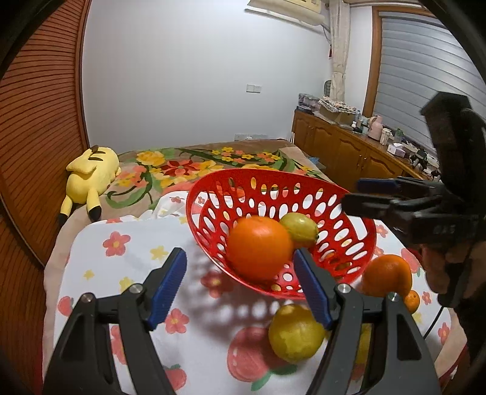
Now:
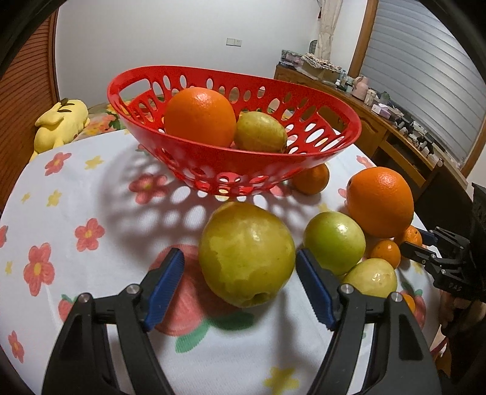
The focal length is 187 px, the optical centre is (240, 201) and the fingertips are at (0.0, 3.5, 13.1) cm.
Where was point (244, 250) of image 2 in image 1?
[299, 338]
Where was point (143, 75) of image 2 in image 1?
[203, 187]
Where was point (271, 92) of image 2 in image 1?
[305, 189]
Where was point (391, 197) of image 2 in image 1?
[393, 280]
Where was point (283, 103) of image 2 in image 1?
[315, 199]
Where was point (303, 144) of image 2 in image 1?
[332, 241]
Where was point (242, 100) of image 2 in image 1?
[281, 196]
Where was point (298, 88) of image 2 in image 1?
[326, 185]
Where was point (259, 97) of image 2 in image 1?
[296, 192]
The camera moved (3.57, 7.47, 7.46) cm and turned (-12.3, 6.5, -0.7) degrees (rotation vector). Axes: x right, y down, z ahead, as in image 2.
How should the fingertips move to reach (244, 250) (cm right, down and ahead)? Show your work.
In image 1: (299, 338)
Lens distortion: too large to triangulate
Depth by eye ≈ 9.3 cm
Right of the camera = (x − centre x) × depth / focal length = (244 − 240) × 9.3 / 187 = 0.2 cm
Down from the camera = (y − centre y) × depth / focal length = (250 − 201) × 9.3 / 187 = 2.4 cm
From the fingertips = (right, down, depth) − fingertips = (0.2, 2.4, 9.3) − (0.0, 3.5, 13.1) = (0.2, -1.1, -3.8) cm
Between the fingers? no
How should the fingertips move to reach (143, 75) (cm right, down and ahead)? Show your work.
In image 1: (203, 187)
Lens distortion: too large to triangulate
Depth by eye ≈ 16.2 cm
Right of the camera ≈ -11.6 cm
Down from the camera ≈ -15.1 cm
From the fingertips = (right, down, depth) − fingertips = (-11.6, -15.1, 16.2) − (0.0, 3.5, 13.1) = (-11.6, -18.6, 3.1) cm
Between the fingers? no
